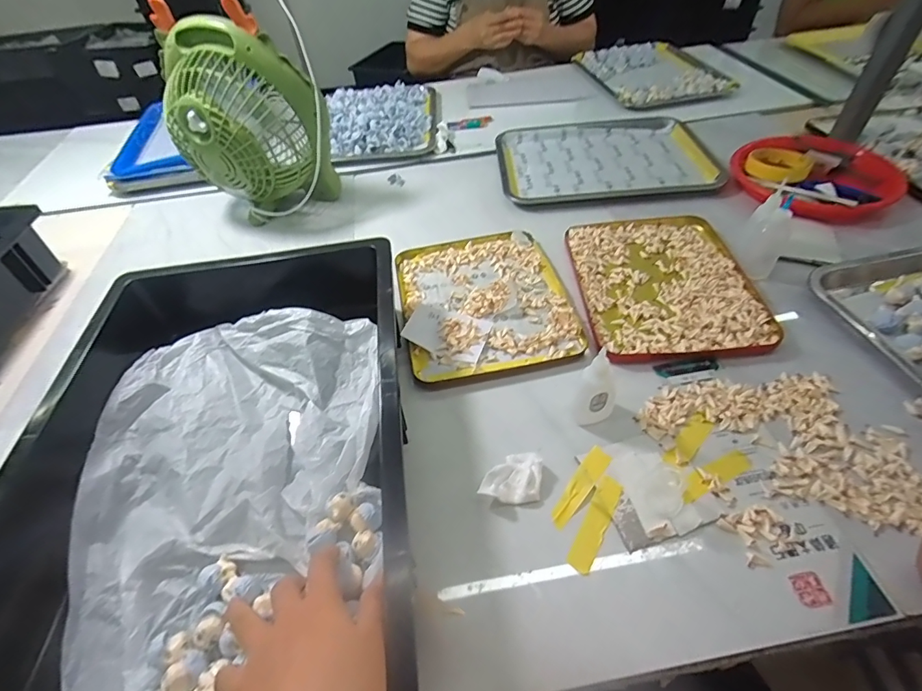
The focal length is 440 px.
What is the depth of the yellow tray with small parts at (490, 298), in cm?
55.4
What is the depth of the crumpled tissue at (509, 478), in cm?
39.8
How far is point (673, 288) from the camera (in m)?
0.54
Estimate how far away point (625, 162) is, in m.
0.75
